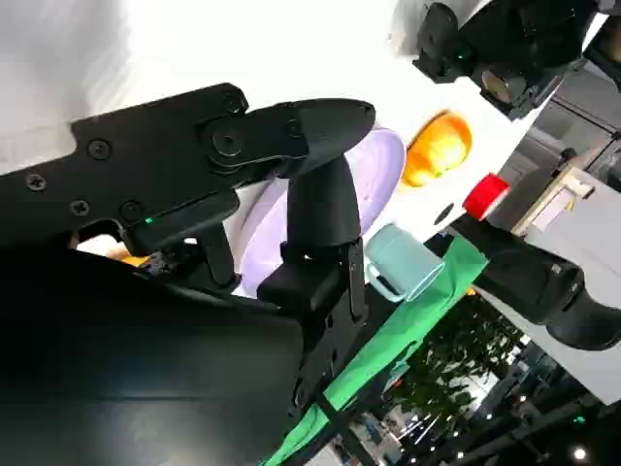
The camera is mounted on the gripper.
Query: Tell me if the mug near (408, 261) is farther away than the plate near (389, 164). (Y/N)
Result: Y
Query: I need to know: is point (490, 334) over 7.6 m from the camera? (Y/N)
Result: N
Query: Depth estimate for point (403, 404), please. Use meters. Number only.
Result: 4.27
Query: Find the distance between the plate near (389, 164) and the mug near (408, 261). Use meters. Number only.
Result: 0.19
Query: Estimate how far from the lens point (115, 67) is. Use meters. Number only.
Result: 0.16
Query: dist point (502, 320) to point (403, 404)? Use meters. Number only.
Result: 1.44
